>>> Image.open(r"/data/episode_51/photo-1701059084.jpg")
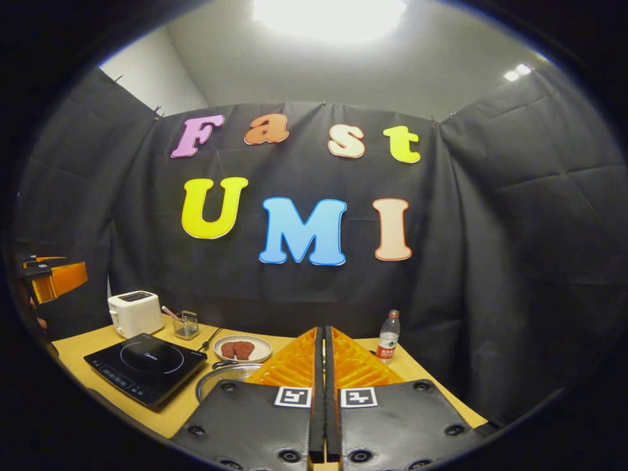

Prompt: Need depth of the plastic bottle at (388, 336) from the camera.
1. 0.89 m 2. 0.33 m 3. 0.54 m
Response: 3

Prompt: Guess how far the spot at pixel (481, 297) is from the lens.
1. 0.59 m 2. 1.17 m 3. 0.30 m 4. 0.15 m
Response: 1

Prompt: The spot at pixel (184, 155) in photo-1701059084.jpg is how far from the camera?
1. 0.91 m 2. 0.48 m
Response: 1

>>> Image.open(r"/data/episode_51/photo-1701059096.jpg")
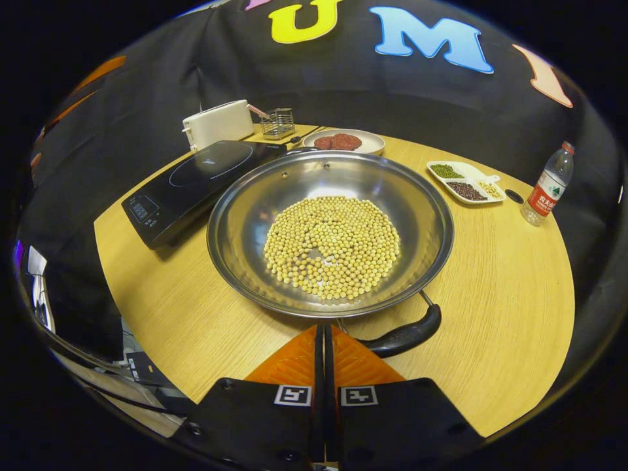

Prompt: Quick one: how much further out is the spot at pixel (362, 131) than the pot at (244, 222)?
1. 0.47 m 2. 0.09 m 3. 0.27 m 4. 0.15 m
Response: 3

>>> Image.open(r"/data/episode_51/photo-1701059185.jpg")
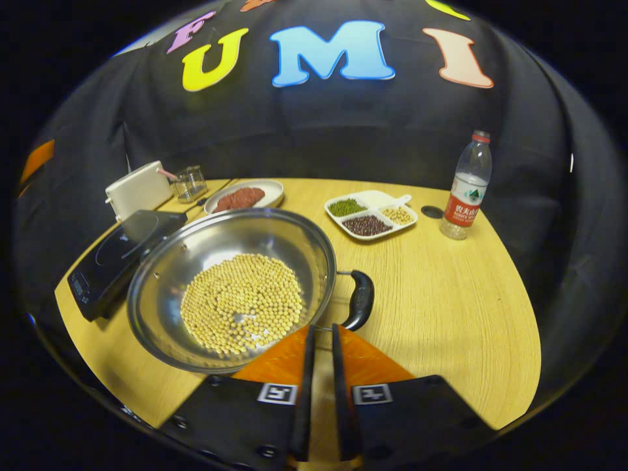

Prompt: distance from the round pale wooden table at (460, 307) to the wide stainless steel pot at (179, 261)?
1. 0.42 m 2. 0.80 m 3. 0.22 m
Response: 1

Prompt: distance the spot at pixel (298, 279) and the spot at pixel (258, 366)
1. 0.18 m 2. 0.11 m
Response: 1

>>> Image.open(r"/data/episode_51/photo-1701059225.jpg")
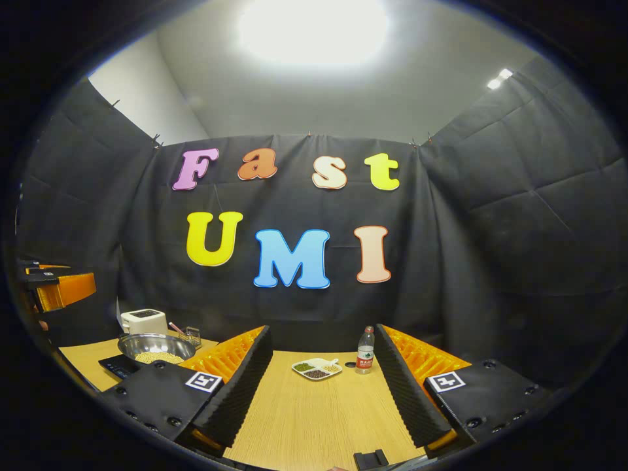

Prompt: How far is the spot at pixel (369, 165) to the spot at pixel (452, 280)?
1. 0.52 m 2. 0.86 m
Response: 2

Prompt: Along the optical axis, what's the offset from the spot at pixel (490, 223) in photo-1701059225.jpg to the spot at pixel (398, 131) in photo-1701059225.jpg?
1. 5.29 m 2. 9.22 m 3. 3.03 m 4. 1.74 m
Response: 4

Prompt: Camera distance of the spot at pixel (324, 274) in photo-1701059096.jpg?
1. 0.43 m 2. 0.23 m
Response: 2

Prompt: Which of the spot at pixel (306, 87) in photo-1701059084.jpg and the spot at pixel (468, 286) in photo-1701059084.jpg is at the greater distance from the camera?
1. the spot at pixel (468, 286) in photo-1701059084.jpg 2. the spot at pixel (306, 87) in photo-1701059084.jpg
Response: 2

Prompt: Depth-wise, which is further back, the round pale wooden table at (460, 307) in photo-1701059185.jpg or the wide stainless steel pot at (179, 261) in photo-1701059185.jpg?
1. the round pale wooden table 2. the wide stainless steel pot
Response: 2

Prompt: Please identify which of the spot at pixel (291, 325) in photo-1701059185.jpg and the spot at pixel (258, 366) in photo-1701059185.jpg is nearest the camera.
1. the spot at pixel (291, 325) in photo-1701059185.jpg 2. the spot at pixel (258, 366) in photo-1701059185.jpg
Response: 2

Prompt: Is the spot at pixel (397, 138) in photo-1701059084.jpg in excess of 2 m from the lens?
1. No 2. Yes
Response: 1

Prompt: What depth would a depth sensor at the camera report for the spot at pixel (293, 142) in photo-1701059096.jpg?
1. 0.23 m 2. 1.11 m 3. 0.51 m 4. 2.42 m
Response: 3

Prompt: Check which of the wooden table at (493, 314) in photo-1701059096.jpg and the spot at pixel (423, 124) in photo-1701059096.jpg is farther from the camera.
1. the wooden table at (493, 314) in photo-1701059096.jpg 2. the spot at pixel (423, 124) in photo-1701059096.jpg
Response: 2

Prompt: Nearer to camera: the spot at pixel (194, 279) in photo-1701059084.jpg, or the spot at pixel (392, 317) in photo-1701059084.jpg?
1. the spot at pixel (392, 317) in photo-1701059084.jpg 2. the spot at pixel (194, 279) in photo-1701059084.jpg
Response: 1

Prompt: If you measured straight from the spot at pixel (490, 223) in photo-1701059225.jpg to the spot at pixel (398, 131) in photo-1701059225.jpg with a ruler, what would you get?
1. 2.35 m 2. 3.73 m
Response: 1

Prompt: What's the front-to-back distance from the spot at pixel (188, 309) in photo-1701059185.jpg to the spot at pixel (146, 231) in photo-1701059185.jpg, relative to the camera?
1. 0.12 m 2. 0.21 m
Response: 1

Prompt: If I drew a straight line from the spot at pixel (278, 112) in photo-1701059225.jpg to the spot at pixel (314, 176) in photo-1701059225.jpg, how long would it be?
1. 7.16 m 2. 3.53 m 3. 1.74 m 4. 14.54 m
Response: 3

